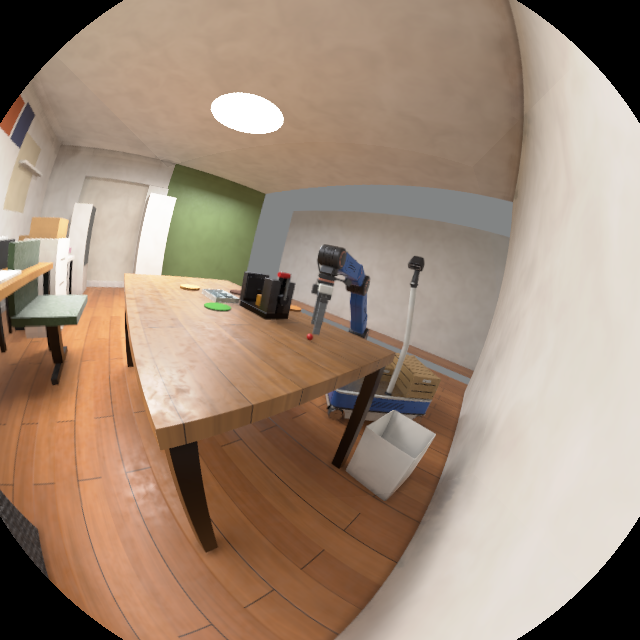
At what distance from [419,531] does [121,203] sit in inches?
230.52

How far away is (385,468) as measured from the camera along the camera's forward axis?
90.3 centimetres

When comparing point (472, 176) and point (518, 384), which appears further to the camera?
point (472, 176)

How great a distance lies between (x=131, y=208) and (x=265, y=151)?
9.699 ft

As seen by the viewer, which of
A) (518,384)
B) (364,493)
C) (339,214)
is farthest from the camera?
(339,214)

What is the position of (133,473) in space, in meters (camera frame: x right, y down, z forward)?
(-0.863, 0.710, 0.616)

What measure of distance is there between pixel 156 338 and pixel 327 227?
5885mm

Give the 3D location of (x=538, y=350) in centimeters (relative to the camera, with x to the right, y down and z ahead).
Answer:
(69.2, 9.7, 47.4)

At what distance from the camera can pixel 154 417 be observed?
0.885ft

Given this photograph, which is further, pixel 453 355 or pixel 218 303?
pixel 453 355

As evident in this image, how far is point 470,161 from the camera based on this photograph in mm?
1669

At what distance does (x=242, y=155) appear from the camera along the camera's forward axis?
2948mm

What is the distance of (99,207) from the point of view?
96.79 inches

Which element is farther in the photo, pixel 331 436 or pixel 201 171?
pixel 201 171

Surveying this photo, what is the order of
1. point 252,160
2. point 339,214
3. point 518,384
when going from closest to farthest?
point 518,384 → point 252,160 → point 339,214

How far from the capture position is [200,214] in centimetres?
413.7

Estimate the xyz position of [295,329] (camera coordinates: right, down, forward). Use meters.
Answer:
(-0.104, 0.040, 0.959)

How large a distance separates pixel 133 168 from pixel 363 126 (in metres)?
4.247

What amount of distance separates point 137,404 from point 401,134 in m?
3.284

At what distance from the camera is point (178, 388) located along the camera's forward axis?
364 mm

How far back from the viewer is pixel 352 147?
227.5 centimetres

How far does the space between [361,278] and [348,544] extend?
4.245 ft

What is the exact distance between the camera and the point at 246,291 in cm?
109.1
